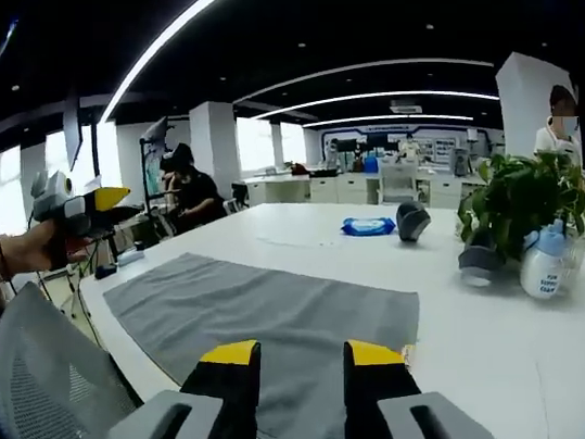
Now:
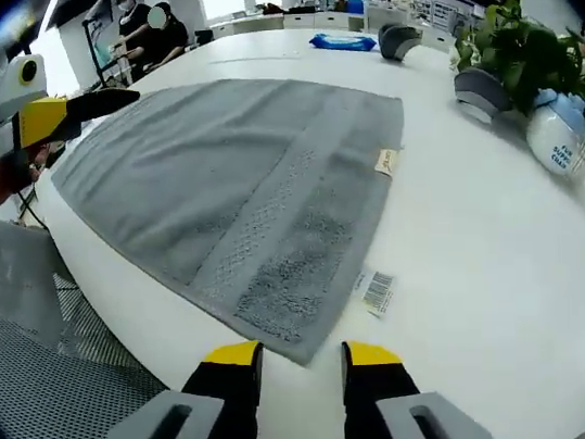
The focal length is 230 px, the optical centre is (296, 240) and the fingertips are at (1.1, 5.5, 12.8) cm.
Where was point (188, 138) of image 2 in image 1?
[255, 328]
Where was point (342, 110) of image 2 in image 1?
[373, 311]
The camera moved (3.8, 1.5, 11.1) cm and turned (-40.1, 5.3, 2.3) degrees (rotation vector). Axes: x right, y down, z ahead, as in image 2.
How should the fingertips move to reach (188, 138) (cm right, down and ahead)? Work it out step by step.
Match in image 1: (255, 328)
Lens distortion: too large to triangulate
Estimated depth ≈ 24.2 cm
Right of the camera ≈ -13.4 cm
Down from the camera ≈ -12.6 cm
Offset = (right, down, depth) - fingertips = (-13.4, -12.6, 24.2) - (1.1, 5.5, 12.8) = (-14.5, -18.1, 11.4) cm
Is that point where the fingertips would close? no
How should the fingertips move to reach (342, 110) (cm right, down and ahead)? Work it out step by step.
Match in image 1: (373, 311)
Lens distortion: too large to triangulate
Estimated depth ≈ 24.8 cm
Right of the camera ≈ 5.7 cm
Down from the camera ≈ -16.1 cm
Offset = (right, down, depth) - fingertips = (5.7, -16.1, 24.8) - (1.1, 5.5, 12.8) = (4.6, -21.6, 12.0) cm
Is that point where the fingertips would close? no
